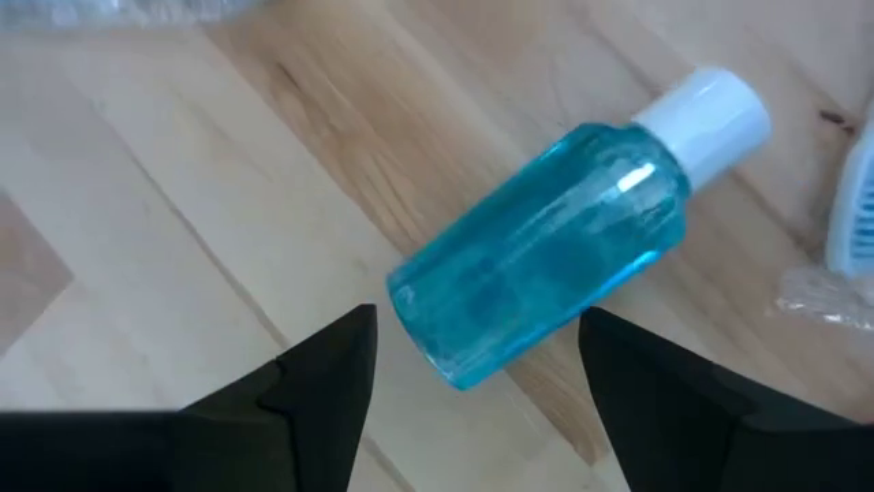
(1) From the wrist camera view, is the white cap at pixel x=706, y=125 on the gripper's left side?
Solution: No
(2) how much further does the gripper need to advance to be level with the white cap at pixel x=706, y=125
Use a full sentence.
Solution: Moving straight along its axis, the tool tip reaches the level of the white cap at pixel x=706, y=125 after 0.3 inches.
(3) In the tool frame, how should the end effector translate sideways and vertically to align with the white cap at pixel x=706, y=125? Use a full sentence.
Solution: To line the gripper up with the white cap at pixel x=706, y=125 in its own frame, it should move 2.0 inches right and 1.8 inches up.
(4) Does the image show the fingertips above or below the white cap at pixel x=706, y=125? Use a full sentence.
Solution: The fingertips appear below the white cap at pixel x=706, y=125 in the image.
